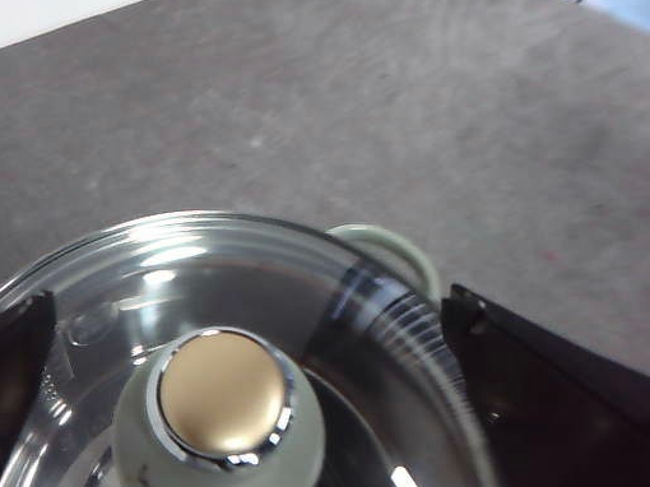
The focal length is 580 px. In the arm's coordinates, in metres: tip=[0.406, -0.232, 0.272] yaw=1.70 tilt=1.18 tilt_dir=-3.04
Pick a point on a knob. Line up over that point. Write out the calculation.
Knob: pixel (223, 399)
Going straight down, the gripper lands at: (242, 425)
Error right in the picture ~ -0.006 m
Error up in the picture ~ 0.008 m
Picture right, in the arm's axes = (cos(yaw), sin(yaw)) = (cos(1.70), sin(1.70)) = (-0.129, 0.992)
Picture up, in the arm's axes = (-sin(yaw), cos(yaw)) = (-0.992, -0.129)
Move = error right * picture right + error up * picture up = -0.006 * (-0.129, 0.992) + 0.008 * (-0.992, -0.129) = (-0.007, -0.007) m
Goal = tip + move = (0.406, -0.232) + (-0.007, -0.007) = (0.399, -0.239) m
Length of the move = sqrt((-0.007)**2 + (-0.007)**2) = 0.010 m
Lined up already (within 0.02 m)? 0.010 < 0.02, so yes
